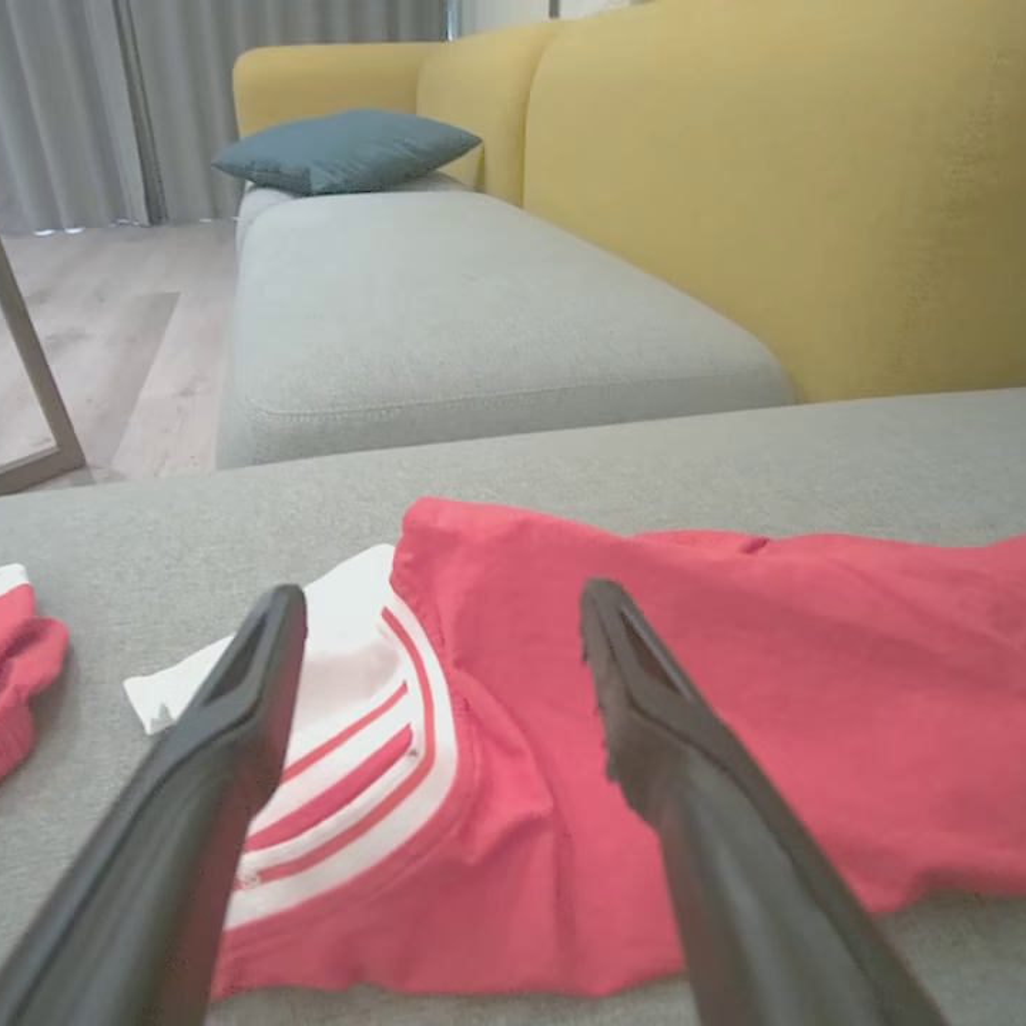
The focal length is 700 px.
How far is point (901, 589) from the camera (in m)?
0.221
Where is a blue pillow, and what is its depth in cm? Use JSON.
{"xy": [354, 151], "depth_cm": 152.8}
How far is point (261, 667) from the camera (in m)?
0.088
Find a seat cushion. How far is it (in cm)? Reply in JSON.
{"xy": [435, 325], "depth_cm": 68.8}
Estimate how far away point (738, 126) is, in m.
0.785
